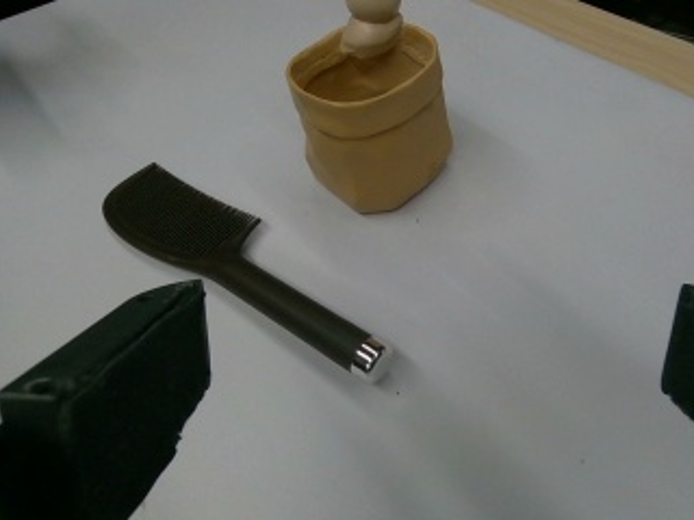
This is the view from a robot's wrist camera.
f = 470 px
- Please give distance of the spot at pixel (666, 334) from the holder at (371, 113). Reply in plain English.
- Just about 16.9 centimeters.
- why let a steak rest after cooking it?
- Resting helps the meat keep more of its juices when it's cut.
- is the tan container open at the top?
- Yes, its top is open.
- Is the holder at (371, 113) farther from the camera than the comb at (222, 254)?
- No
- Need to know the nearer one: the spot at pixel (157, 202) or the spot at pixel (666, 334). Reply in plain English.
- Going with the spot at pixel (666, 334).
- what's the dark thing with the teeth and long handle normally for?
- combing hair
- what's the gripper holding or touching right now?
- Nothing, the gripper's jaws are open and empty.
